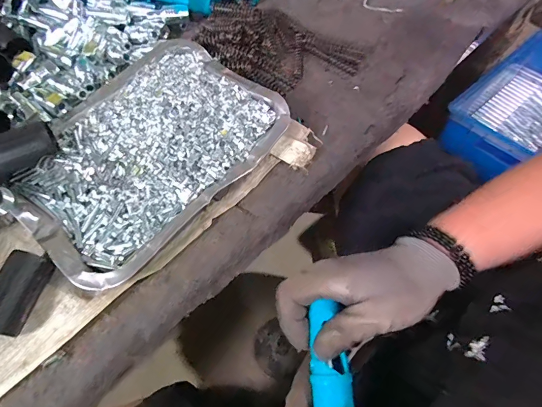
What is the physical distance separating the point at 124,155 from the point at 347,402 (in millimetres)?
280

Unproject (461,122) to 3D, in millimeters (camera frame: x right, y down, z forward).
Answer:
(344, -147, 672)

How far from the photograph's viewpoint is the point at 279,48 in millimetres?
437

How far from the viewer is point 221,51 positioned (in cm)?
41.3

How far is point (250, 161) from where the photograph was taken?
0.34m

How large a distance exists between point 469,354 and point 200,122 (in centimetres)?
28.6

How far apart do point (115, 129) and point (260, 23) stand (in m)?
0.22

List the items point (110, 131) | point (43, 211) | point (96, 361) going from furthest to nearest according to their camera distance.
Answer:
1. point (110, 131)
2. point (43, 211)
3. point (96, 361)

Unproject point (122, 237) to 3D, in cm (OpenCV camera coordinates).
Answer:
(-12.8, 2.9, 30.5)

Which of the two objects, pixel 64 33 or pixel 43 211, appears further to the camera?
pixel 64 33

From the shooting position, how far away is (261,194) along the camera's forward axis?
347mm

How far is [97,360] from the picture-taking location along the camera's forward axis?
267 mm

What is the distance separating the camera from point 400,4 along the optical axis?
488 mm

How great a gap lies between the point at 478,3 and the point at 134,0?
42.2cm

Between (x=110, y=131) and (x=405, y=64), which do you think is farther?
(x=405, y=64)

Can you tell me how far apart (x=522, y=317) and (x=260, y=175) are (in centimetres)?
23.0

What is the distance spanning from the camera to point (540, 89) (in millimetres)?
811

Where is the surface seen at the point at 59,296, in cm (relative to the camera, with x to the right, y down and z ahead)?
(-17.4, 7.6, 28.9)

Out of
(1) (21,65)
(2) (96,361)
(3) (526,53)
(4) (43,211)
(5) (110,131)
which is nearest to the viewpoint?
(2) (96,361)

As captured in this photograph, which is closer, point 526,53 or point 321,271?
point 321,271

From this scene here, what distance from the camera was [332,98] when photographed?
40.9 centimetres

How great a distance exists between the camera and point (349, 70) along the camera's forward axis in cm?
43.1

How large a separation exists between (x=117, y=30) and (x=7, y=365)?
386 mm
